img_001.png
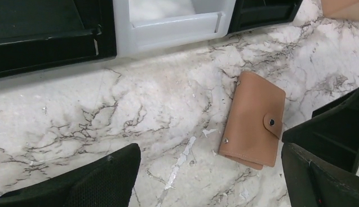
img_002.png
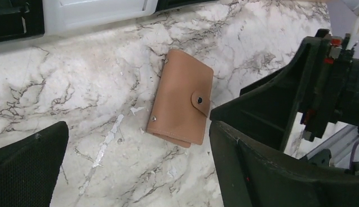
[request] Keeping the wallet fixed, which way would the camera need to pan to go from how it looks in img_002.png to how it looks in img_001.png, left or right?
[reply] Left
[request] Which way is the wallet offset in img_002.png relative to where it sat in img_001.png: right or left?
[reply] Left
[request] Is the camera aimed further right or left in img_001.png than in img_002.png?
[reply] Left
